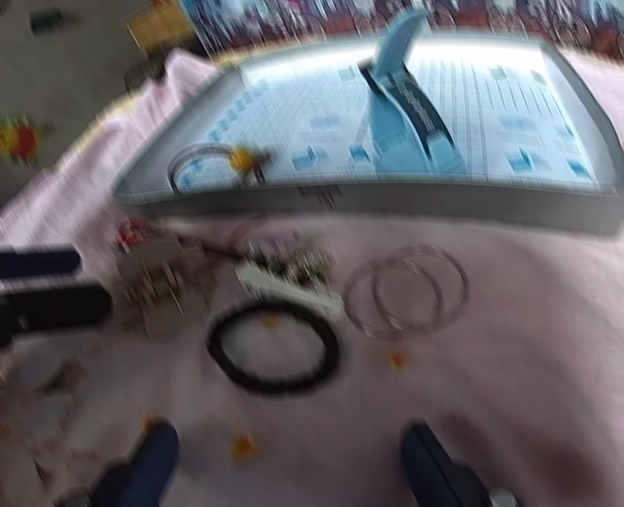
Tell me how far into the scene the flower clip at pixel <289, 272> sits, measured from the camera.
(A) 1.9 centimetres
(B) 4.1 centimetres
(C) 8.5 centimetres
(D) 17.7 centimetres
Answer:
(D) 17.7 centimetres
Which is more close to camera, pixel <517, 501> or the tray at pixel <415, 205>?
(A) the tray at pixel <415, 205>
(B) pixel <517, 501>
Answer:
(B) pixel <517, 501>
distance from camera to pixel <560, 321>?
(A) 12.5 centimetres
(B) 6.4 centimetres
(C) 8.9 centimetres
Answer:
(A) 12.5 centimetres
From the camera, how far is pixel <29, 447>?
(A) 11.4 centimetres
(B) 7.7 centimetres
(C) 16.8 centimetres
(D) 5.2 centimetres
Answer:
(A) 11.4 centimetres
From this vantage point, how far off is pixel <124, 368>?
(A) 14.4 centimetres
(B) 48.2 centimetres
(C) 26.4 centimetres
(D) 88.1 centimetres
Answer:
(A) 14.4 centimetres
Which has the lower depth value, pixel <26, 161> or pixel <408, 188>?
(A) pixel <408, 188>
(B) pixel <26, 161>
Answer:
(A) pixel <408, 188>
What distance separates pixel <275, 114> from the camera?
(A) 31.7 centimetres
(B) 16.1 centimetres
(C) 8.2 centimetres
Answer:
(A) 31.7 centimetres
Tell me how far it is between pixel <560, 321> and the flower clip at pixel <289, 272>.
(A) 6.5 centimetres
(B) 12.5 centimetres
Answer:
(B) 12.5 centimetres
